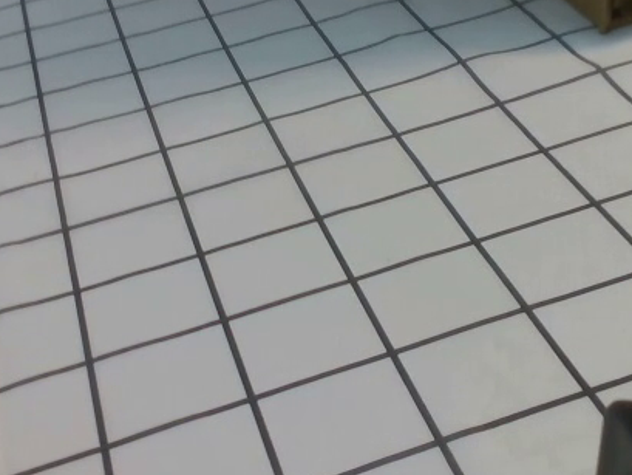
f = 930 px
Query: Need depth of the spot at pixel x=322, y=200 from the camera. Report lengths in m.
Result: 0.378 metres
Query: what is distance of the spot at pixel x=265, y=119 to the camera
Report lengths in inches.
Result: 16.9 inches
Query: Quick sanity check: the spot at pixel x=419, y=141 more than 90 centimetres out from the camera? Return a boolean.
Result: False
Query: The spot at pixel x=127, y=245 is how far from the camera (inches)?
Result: 14.5 inches
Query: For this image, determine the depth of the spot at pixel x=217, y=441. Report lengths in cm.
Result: 28.8 centimetres
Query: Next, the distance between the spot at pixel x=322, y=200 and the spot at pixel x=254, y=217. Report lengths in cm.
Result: 2.8 centimetres
